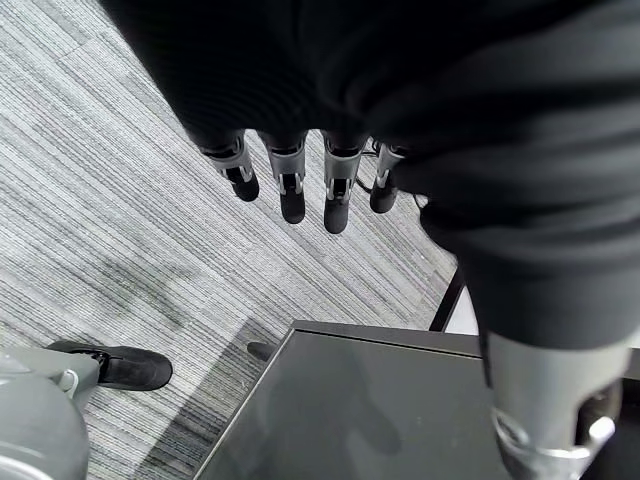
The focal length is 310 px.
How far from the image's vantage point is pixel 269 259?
67.4 cm

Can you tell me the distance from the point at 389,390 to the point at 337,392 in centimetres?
5.7

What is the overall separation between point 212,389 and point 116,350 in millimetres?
192

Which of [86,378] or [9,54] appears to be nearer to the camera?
[86,378]

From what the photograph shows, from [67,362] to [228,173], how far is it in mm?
341

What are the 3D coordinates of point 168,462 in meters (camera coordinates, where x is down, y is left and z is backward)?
(0.372, 0.288, -0.570)

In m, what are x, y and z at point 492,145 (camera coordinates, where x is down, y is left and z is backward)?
(-0.017, -0.024, -0.046)

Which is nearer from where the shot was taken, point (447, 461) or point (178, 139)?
point (447, 461)

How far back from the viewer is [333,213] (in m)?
0.181

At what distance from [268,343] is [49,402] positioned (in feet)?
1.732

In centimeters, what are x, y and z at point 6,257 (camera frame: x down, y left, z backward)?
(-0.1, 48.9, -47.3)

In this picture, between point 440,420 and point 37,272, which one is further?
point 37,272

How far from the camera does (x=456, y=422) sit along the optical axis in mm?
193

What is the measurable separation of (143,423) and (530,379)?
2.181 ft

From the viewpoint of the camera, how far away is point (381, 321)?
826 millimetres

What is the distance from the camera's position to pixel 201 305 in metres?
0.606

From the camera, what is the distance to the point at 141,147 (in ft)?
1.855

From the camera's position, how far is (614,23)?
3.3 cm

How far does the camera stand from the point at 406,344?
263 mm

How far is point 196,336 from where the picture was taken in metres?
0.599

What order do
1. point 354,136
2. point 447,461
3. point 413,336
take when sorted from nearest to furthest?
point 354,136
point 447,461
point 413,336

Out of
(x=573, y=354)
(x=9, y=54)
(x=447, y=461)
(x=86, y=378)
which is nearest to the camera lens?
(x=573, y=354)

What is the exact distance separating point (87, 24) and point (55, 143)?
220 millimetres
